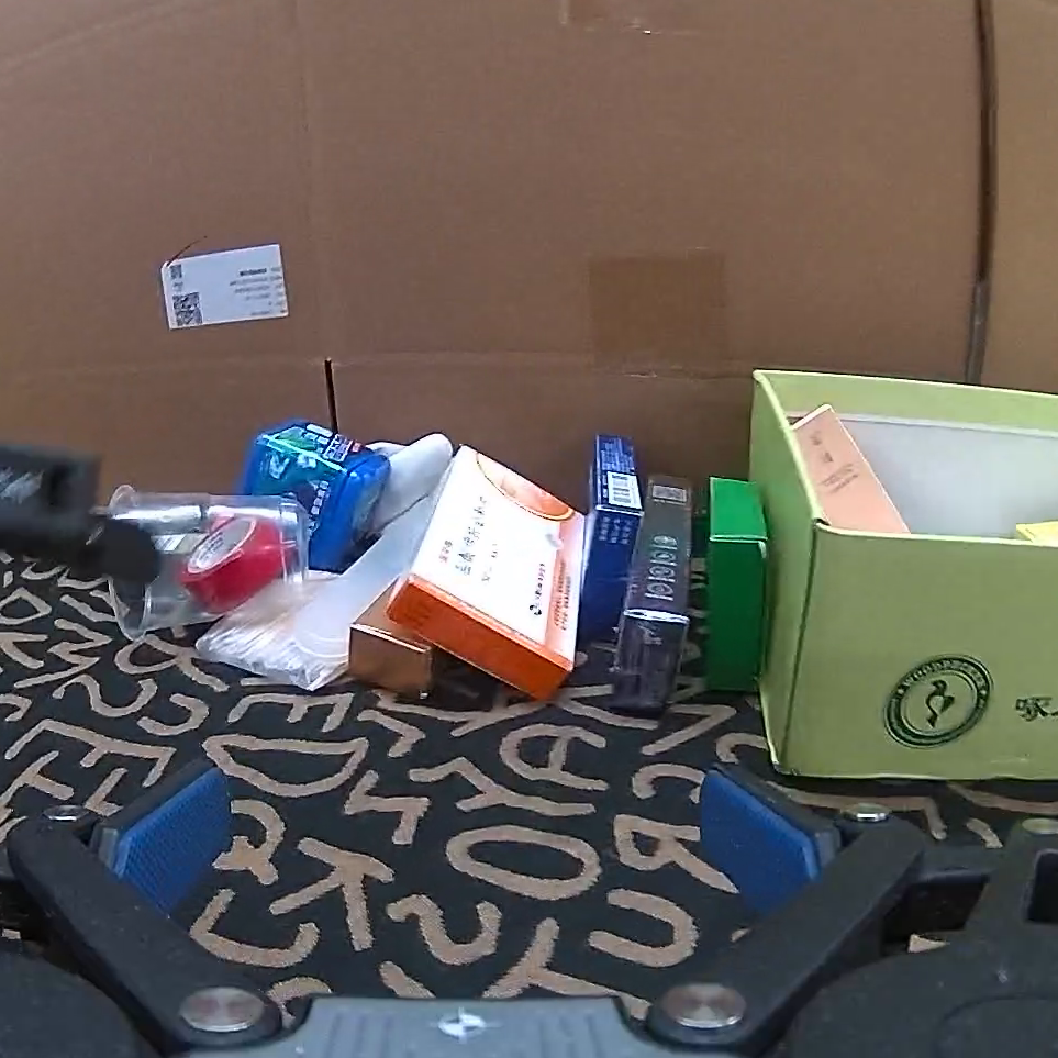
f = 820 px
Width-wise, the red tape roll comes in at 1.8 inches.
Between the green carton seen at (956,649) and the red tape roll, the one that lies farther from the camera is the red tape roll.
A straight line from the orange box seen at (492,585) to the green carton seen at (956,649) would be 6.5 inches long.
